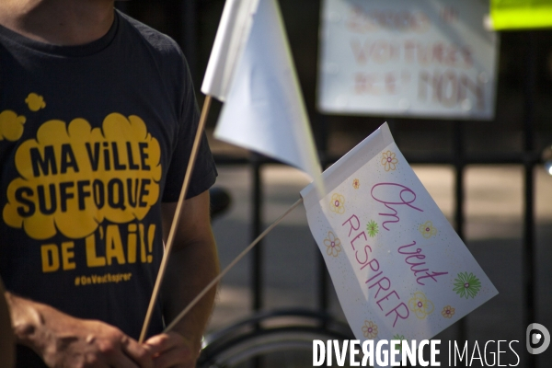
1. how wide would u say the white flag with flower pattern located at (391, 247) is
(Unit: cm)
approx. 18 cm
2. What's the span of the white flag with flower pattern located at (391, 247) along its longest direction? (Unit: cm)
approx. 28 cm
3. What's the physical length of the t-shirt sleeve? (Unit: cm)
approx. 21 cm
